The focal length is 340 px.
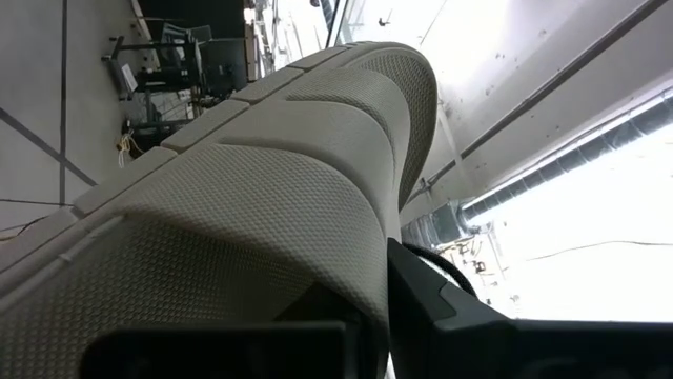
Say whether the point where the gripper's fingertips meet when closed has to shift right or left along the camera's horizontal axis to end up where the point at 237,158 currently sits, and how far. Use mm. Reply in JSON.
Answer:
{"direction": "left", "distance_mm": 34}

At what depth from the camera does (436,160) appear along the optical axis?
10.930ft

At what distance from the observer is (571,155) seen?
5.473ft

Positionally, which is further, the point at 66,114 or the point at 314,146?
the point at 66,114

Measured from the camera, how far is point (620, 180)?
68.26 inches

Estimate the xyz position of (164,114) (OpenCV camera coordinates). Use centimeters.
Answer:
(-227.2, -101.8, 440.2)

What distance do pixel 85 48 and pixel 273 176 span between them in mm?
4048

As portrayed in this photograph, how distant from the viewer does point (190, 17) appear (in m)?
4.76

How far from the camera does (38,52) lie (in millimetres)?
2369

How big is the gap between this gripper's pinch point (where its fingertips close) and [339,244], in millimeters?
41

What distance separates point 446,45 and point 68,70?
10.367 feet

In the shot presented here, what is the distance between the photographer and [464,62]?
2.76 metres

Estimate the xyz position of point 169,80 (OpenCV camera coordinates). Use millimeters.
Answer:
(-2027, -1338, 4045)

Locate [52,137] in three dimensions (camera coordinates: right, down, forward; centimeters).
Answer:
(-203.0, -39.0, 238.0)

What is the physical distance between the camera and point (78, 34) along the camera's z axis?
9.871 ft

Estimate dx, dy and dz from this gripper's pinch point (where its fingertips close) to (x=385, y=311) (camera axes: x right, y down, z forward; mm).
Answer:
(0, 6, -38)

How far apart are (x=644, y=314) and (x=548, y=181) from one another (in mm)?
795

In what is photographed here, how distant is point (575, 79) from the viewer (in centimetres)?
188.5

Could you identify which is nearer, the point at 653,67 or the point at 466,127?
the point at 653,67

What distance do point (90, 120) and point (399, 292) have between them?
12.293 ft

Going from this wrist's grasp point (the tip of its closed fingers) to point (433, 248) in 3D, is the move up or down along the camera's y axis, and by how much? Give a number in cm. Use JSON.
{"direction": "down", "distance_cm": 47.4}

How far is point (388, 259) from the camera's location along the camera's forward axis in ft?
0.28

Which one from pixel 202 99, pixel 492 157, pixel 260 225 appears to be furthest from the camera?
pixel 202 99

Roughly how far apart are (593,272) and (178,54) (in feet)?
15.12

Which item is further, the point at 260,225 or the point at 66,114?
the point at 66,114

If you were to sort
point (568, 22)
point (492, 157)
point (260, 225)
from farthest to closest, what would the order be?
point (492, 157) → point (568, 22) → point (260, 225)

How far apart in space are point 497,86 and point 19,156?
3.13 m
